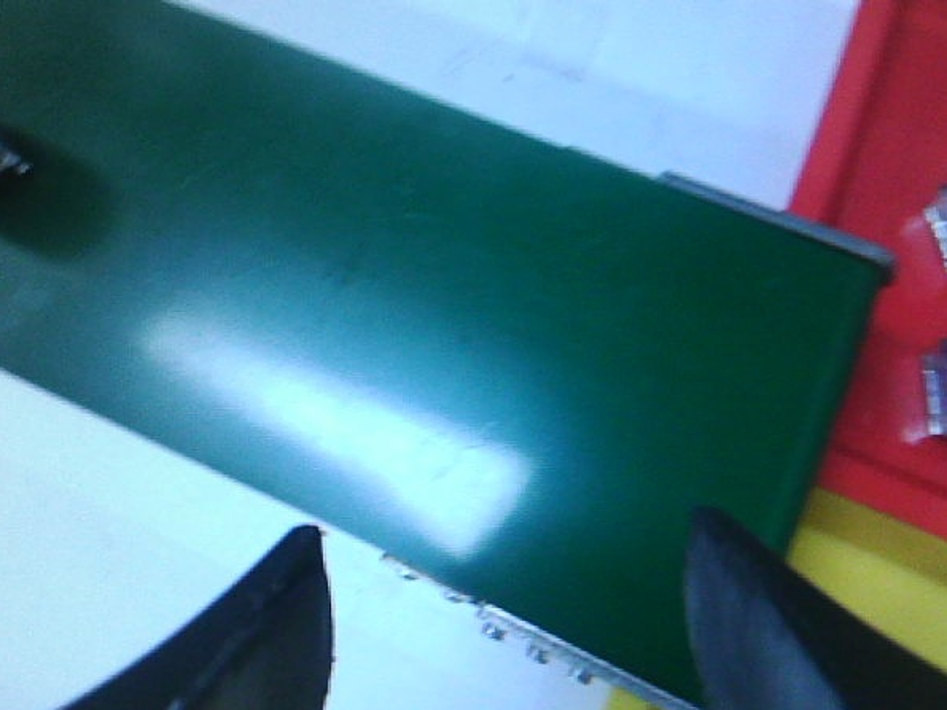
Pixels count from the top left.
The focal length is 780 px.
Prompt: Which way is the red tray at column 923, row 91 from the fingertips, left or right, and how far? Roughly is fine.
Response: 7 inches right

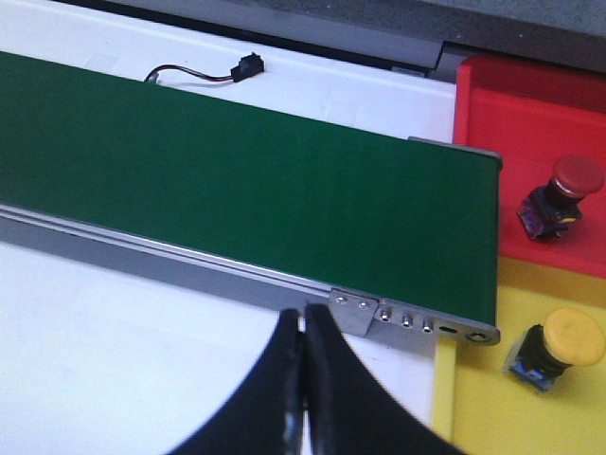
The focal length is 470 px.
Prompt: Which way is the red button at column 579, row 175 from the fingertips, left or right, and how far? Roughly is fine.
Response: 8 inches right

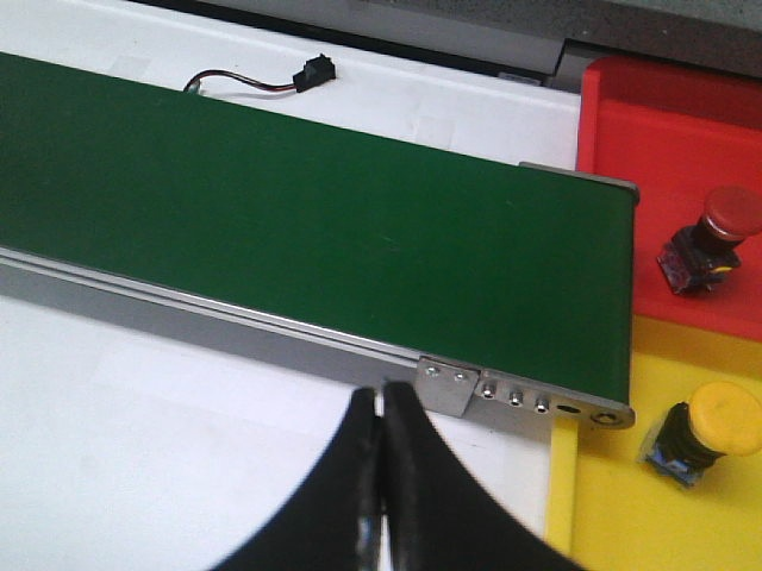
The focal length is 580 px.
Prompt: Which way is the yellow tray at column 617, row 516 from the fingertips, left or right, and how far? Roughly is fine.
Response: 5 inches right

